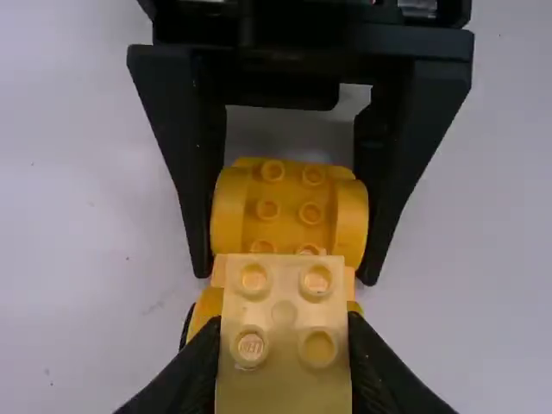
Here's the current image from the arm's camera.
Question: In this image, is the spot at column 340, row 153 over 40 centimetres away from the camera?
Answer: No.

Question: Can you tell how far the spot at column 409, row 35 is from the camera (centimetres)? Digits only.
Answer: 9.6

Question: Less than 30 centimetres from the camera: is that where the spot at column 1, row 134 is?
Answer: Yes.

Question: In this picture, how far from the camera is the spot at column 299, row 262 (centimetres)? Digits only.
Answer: 9.1

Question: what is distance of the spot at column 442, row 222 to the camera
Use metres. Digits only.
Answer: 0.155

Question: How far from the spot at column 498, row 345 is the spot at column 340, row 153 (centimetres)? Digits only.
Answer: 10.7

